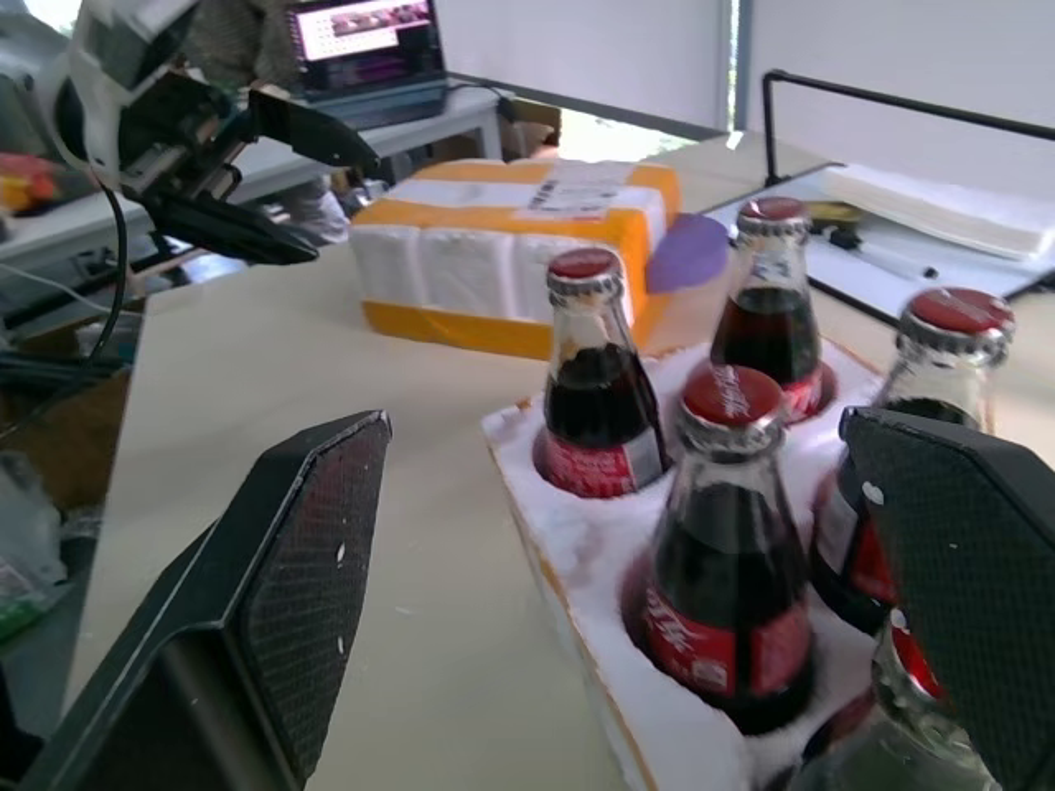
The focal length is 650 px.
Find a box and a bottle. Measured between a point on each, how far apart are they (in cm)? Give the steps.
Box: at (671, 742), depth ~ 18.3 cm
Bottle: at (727, 625), depth ~ 19.0 cm
Gap across the image ~ 3.6 cm
Depth gap = 19.0 - 18.3 = 0.7 cm
Straight-line distance = sqrt(gap across the image**2 + depth gap**2) = sqrt(3.6**2 + 0.7**2) = 3.7 cm
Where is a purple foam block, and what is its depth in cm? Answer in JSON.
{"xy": [689, 256], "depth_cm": 51.3}
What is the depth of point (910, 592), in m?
0.083
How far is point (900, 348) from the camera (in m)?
0.197
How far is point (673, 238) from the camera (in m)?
0.545
